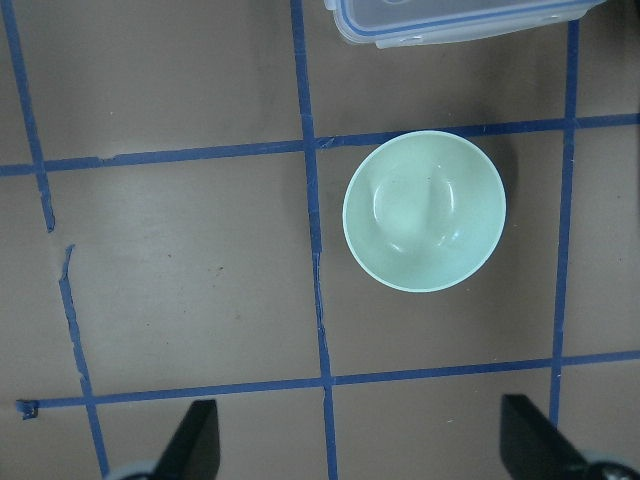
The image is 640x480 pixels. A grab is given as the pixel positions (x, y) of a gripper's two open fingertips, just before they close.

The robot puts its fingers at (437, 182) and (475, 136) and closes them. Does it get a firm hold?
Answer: Yes

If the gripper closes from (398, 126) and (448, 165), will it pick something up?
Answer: No

